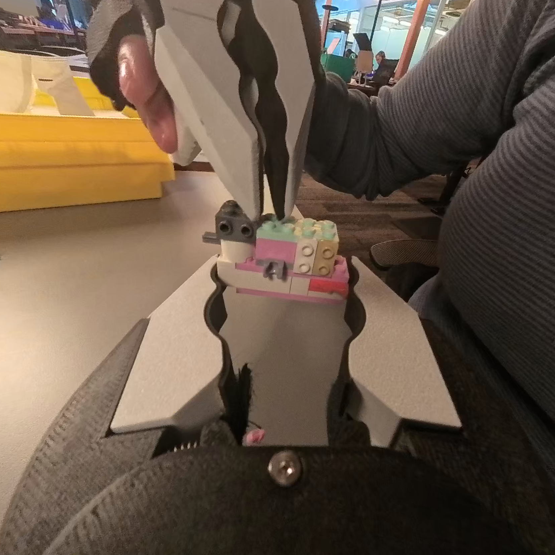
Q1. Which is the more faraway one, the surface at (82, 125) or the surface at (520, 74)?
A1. The surface at (82, 125).

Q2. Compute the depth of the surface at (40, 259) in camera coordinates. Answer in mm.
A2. 263 mm.

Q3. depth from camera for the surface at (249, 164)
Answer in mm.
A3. 94 mm.

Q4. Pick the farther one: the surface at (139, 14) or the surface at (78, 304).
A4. The surface at (78, 304).

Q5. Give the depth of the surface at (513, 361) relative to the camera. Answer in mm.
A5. 165 mm.

